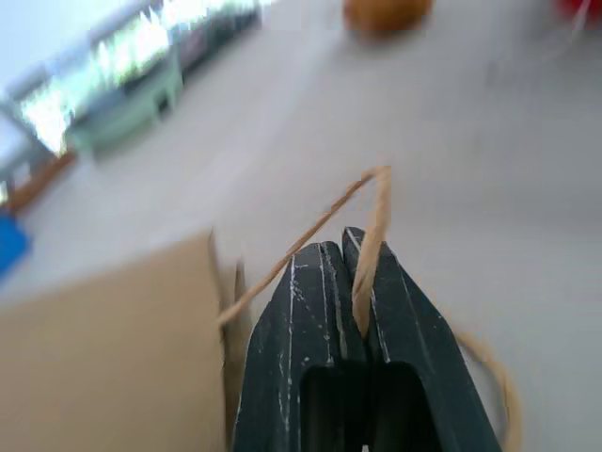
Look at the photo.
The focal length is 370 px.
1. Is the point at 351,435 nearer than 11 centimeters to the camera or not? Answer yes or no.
yes
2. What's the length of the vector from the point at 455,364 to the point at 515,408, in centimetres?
7.0
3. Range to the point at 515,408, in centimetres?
10.5
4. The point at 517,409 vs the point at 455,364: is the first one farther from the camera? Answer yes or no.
yes
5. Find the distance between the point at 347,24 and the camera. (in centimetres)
37.1
